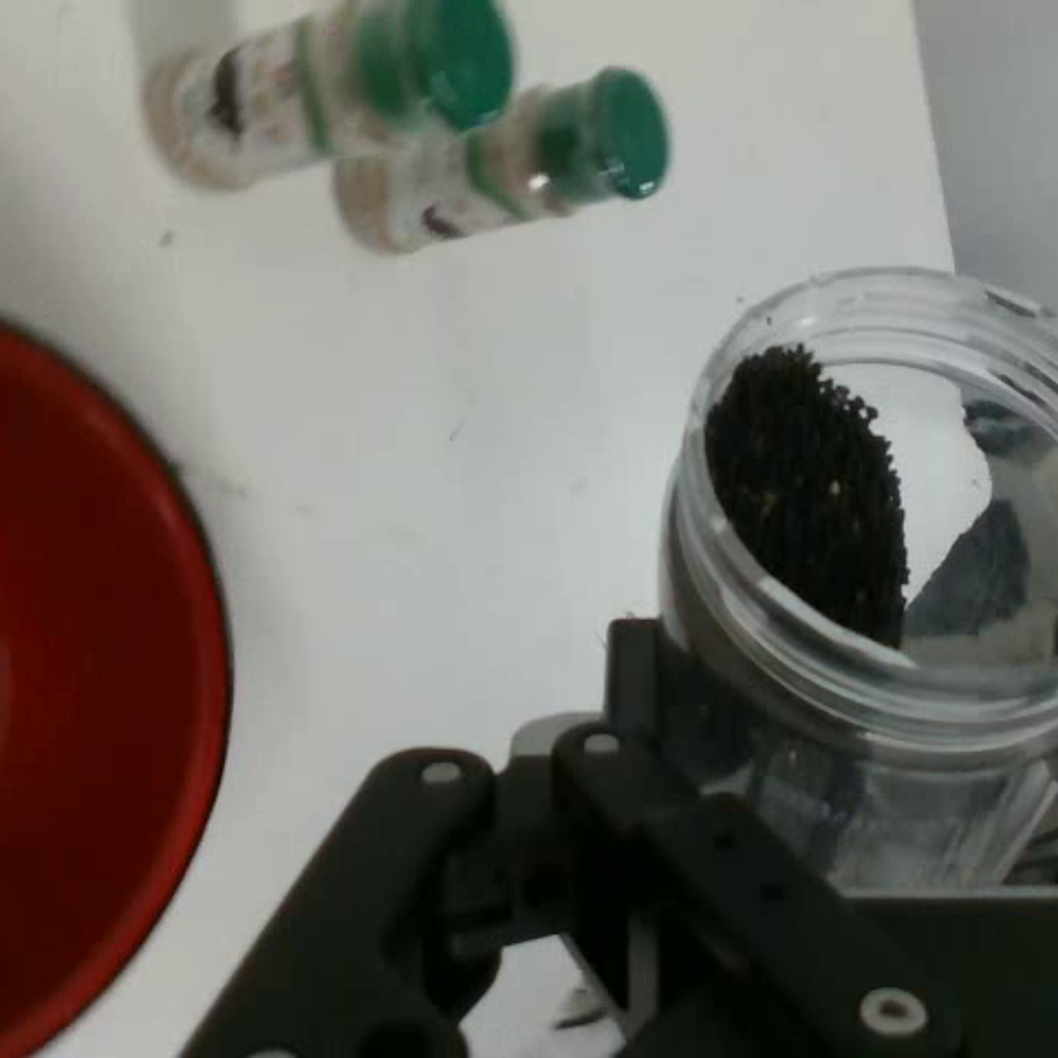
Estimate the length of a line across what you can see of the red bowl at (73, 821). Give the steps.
True span ~ 13.0 cm
Opposite edges: (83, 380), (83, 1008)
Apparent span = 1008 - 380 = 628 px
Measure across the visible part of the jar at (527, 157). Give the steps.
True span ~ 10.7 cm
Opposite edges: (339, 205), (664, 123)
Apparent span = sqrt((664 - 339)**2 + (205 - 123)**2) = 335 px
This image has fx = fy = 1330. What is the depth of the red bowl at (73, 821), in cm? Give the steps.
Distance = focal length * true span / apparent span = 1330 * 13.0 / 628 = 27.5 cm
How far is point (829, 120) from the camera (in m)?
0.695
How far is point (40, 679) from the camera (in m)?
0.315
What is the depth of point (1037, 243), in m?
1.170
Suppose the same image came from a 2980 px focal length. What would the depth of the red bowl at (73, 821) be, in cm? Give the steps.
Distance = focal length * true span / apparent span = 2980 * 13.0 / 628 = 61.7 cm
